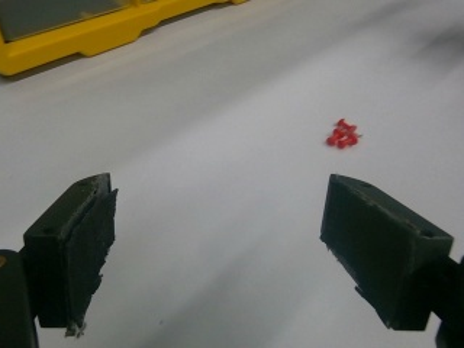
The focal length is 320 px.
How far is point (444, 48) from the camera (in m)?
0.35
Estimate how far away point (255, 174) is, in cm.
21.5
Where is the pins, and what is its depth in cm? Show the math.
Pixel: (342, 135)
Opposite edges: (333, 130), (355, 143)
Apparent span = √((355 − 333)² + (143 − 130)²) = 26 px
True span ≈ 1.9 cm
Distance from the camera = focal length × true span ÷ apparent span = 320 × 1.9 ÷ 26 = 23.4 cm
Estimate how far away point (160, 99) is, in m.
0.25
